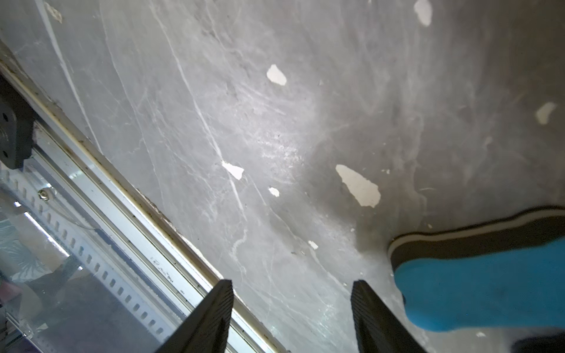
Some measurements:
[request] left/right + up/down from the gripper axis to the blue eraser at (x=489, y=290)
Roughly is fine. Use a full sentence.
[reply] The horizontal and vertical correction to target the blue eraser at (x=489, y=290) is 0.07 m right and 0.02 m up.
